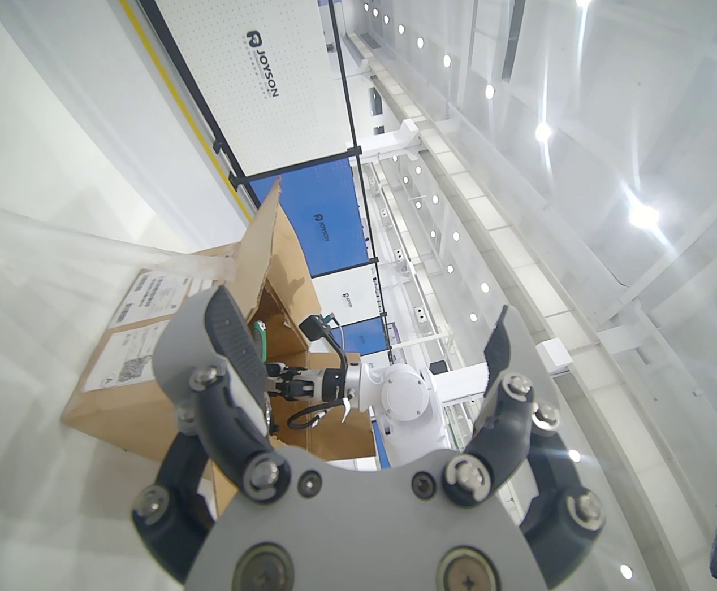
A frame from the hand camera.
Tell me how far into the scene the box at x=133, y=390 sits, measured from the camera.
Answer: 0.26 metres
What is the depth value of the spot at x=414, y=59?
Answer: 6.59 metres
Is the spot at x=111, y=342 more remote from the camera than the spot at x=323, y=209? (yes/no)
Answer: no
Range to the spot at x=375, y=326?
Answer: 4.62 metres
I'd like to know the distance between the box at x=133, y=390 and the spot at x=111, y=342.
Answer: 0.09 metres
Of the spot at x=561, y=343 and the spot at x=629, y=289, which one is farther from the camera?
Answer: the spot at x=561, y=343
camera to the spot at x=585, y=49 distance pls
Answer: 2.96 metres
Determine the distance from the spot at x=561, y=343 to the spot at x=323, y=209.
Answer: 4.42 metres
